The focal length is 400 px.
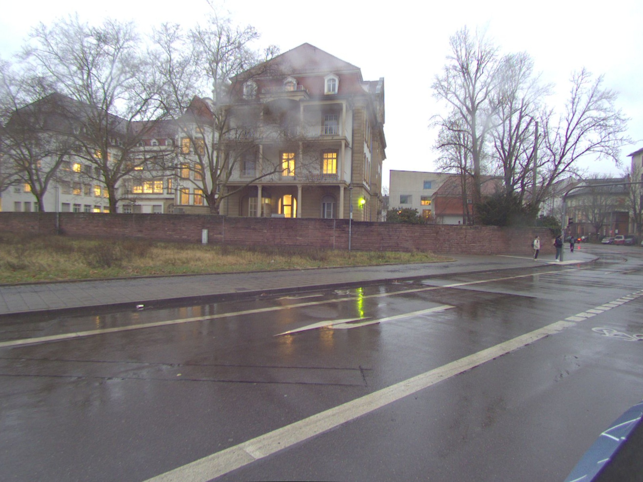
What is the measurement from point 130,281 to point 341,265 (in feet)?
28.2

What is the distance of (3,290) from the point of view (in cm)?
807

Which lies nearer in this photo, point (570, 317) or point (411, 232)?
point (570, 317)

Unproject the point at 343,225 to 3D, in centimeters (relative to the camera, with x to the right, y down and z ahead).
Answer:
(167, -114, 3077)

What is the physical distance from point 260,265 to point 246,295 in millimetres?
4715

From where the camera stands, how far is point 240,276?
12.1 meters

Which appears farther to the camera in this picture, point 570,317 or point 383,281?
point 383,281

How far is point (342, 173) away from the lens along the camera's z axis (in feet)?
133

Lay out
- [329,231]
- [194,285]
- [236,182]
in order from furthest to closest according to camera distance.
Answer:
[236,182], [329,231], [194,285]

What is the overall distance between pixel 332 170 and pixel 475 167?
14.3 meters

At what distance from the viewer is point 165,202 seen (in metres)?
72.6

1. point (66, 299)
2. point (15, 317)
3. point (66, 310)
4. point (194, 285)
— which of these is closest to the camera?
point (15, 317)

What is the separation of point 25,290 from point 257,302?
508 cm

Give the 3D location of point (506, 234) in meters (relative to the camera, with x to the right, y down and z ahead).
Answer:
(15.11, -0.54, 33.93)

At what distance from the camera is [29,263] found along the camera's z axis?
34.6 feet

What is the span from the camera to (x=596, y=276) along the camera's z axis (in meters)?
17.4

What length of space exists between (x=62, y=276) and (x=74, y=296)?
233cm

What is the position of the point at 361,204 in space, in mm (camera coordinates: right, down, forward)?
(4201, -3805, 43052)

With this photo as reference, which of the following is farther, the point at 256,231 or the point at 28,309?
the point at 256,231

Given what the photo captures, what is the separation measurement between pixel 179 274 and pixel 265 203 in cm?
3160

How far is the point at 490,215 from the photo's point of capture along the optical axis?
33.3 meters

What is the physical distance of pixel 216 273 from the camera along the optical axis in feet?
41.0

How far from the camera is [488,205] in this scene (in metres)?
34.3
